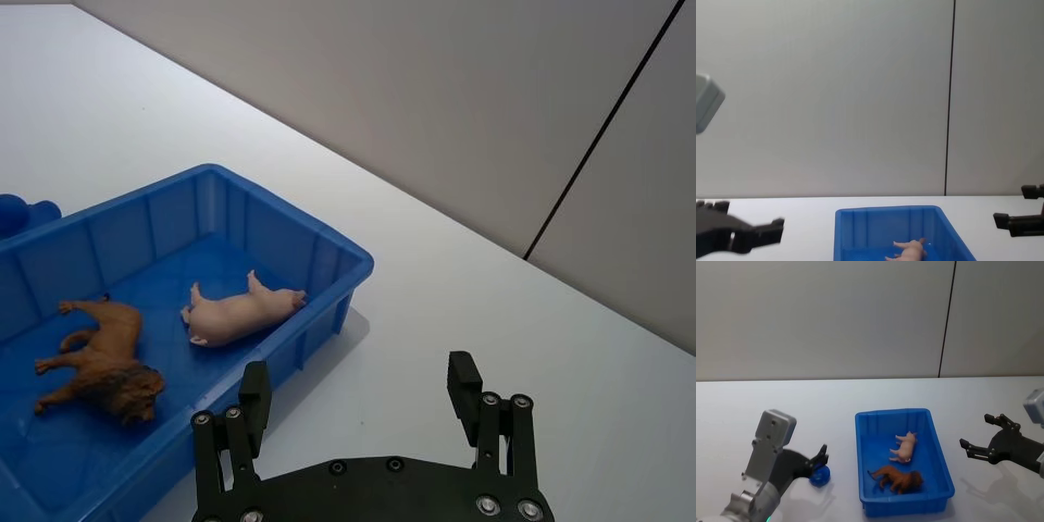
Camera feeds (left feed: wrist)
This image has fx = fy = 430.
Could you tell me how far apart the pink doll seen at (242, 311) and the lion seen at (103, 364) really are?
=> 93 mm
Could you tell me how far apart pixel (652, 189) and pixel (388, 73) really are?
=> 297 mm
Could you tell me how far apart pixel (431, 187) and pixel (100, 315) really are?
=> 381 mm
Could you tell me how far apart pixel (459, 476) and pixel (54, 296) really are?
=> 303 mm
